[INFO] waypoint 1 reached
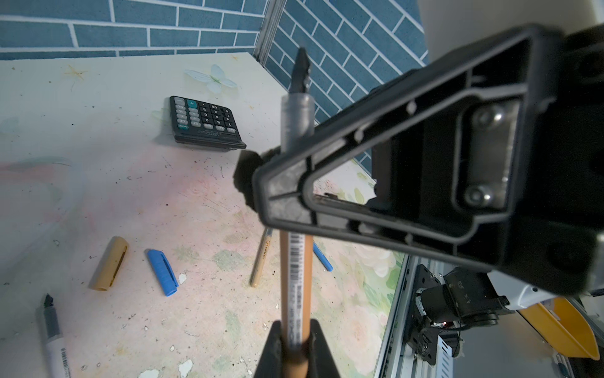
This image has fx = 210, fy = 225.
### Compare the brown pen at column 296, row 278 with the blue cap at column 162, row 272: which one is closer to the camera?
The brown pen

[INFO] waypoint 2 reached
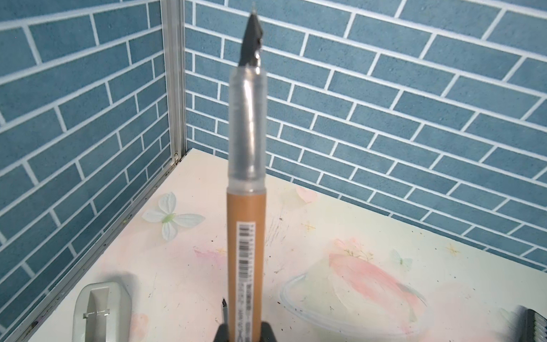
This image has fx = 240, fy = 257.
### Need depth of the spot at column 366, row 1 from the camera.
About 42.0 cm

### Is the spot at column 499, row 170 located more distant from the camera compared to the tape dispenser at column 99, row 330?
Yes

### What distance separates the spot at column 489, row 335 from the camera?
About 44.2 cm

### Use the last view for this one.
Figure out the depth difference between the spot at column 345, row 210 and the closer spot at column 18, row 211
About 32.8 cm

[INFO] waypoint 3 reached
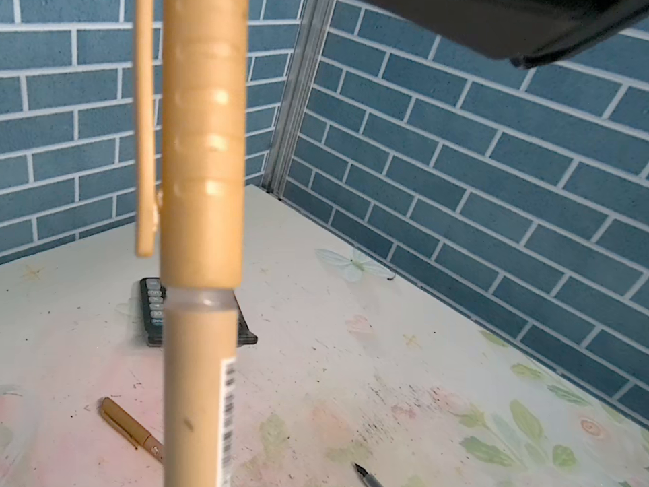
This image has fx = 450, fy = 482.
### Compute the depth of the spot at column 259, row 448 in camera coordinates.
About 42.0 cm

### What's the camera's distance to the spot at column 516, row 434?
About 56.1 cm

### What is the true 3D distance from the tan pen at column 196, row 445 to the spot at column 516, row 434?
About 57.3 cm

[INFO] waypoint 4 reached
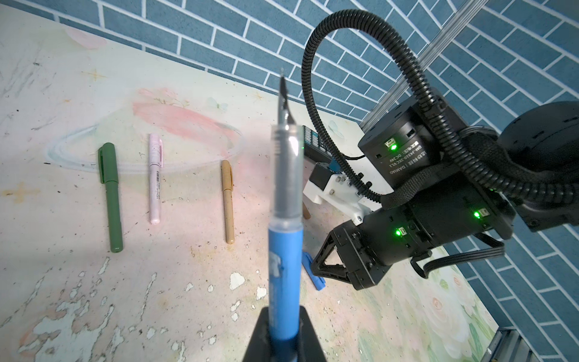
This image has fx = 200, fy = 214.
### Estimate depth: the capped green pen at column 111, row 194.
About 23.5 cm

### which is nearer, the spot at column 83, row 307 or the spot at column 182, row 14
The spot at column 83, row 307

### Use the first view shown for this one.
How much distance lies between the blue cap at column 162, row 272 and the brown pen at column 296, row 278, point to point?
About 25.6 cm

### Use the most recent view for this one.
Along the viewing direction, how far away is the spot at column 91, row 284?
About 19.1 cm

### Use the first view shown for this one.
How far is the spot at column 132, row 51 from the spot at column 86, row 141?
About 24.6 cm

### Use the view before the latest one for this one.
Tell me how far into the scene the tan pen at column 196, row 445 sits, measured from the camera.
About 5.9 cm

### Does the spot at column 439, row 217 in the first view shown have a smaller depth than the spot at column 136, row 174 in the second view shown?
Yes

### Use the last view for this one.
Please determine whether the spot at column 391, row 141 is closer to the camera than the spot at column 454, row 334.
Yes

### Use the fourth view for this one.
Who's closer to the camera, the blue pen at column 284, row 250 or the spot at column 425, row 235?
The blue pen at column 284, row 250

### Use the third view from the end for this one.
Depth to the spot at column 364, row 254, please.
About 50.3 cm

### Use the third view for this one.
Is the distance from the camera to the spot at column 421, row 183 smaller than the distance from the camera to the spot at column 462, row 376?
No

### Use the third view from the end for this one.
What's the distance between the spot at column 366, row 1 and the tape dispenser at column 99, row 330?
About 57.8 cm

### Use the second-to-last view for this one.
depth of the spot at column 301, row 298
About 62.9 cm

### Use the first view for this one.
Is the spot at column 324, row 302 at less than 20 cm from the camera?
No

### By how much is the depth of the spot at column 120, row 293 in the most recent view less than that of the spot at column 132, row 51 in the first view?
23.9 cm

